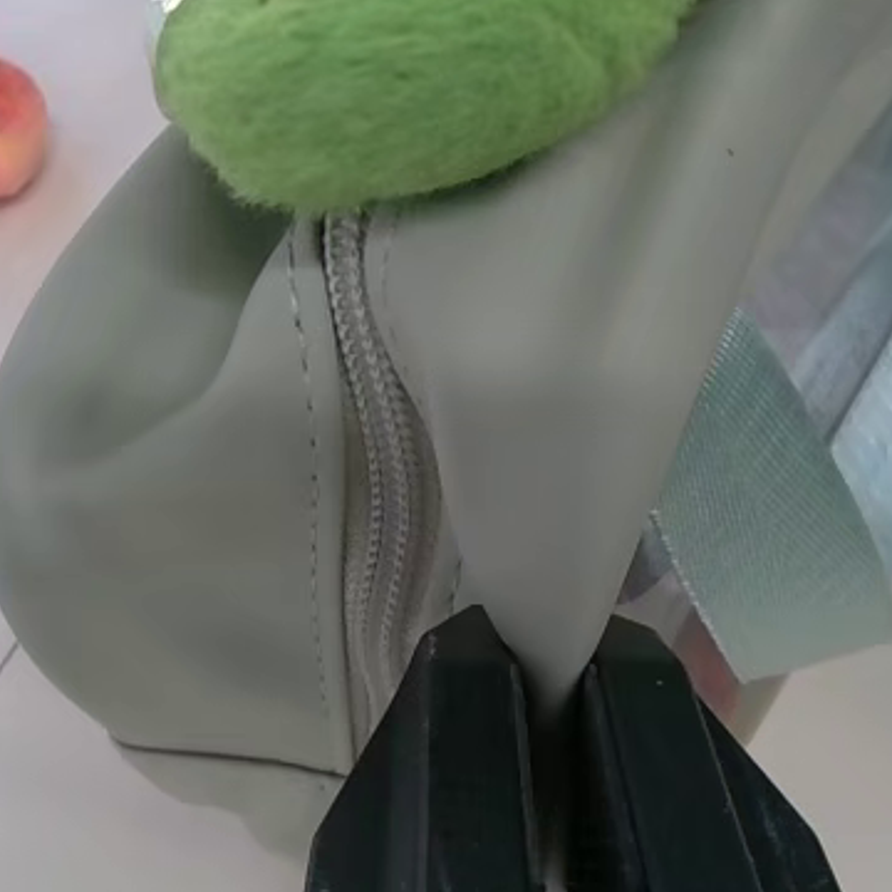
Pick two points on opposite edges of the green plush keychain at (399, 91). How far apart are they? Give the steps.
True span ~ 4.1 cm
Edges: (157, 91), (630, 91)
Span in pixels = 630 - 157 = 473 px
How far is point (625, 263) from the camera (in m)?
0.083
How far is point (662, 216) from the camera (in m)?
0.085
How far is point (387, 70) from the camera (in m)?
0.076
